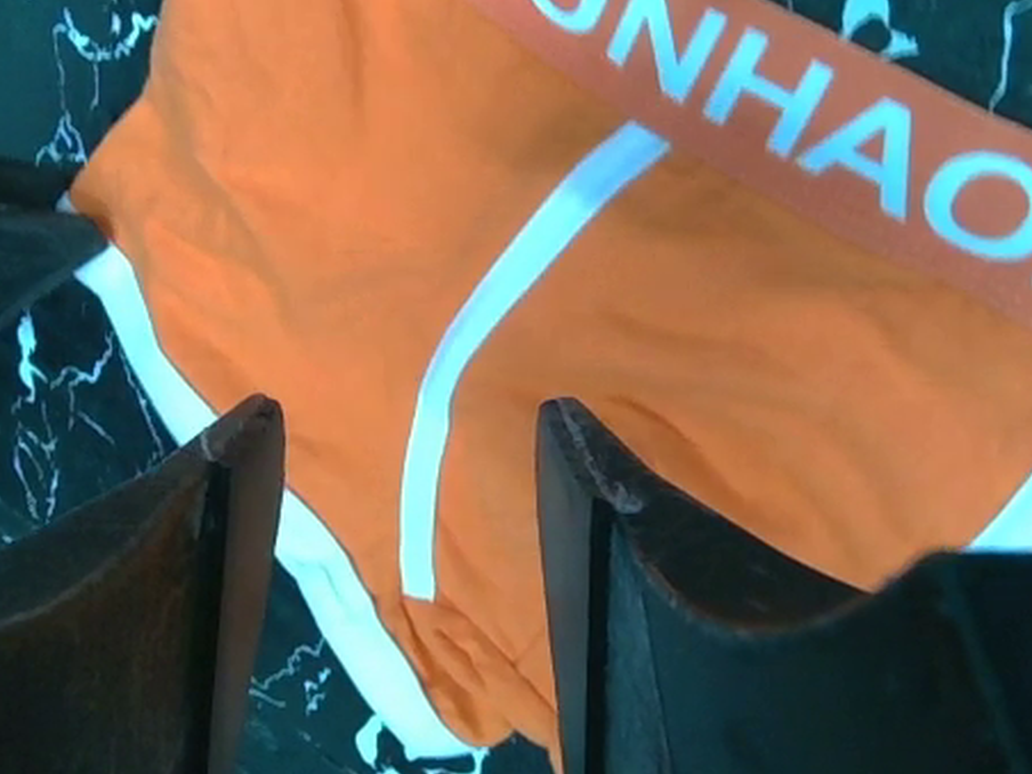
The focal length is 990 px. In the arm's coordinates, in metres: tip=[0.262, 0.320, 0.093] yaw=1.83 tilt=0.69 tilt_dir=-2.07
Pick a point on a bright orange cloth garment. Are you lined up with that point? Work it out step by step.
Bright orange cloth garment: pixel (498, 174)
Spot straight below the gripper: (592, 261)
Error right in the picture ≈ -0.021 m
Error up in the picture ≈ 0.016 m
Picture right, in the arm's axes = (cos(yaw), sin(yaw)) = (cos(1.83), sin(1.83)) = (-0.256, 0.967)
Picture up, in the arm's axes = (-sin(yaw), cos(yaw)) = (-0.967, -0.256)
Move = error right × picture right + error up × picture up = -0.021 × (-0.256, 0.967) + 0.016 × (-0.967, -0.256) = (-0.010, -0.024) m
New position = tip + move = (0.262, 0.320) + (-0.010, -0.024) = (0.252, 0.296) m
Length of the move = √((-0.010)² + (-0.024)²) = 0.026 m
Lined up (within 0.02 m)? 0.026 ≥ 0.02, so no
